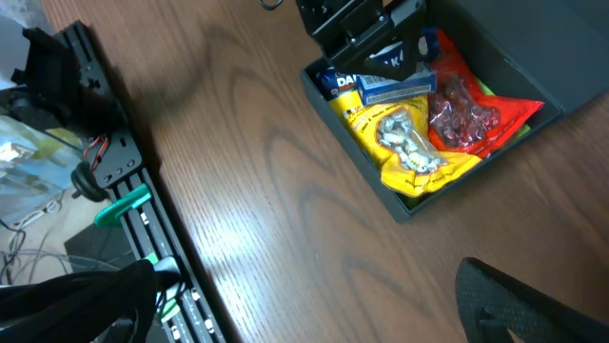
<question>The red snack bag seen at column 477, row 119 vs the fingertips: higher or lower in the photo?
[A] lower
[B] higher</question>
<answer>B</answer>
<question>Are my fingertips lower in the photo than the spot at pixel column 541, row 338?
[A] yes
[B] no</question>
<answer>B</answer>
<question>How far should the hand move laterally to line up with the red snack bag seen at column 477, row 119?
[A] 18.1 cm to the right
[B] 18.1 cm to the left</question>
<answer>A</answer>
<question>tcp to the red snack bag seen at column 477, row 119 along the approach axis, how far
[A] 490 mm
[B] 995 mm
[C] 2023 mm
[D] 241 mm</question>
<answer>D</answer>
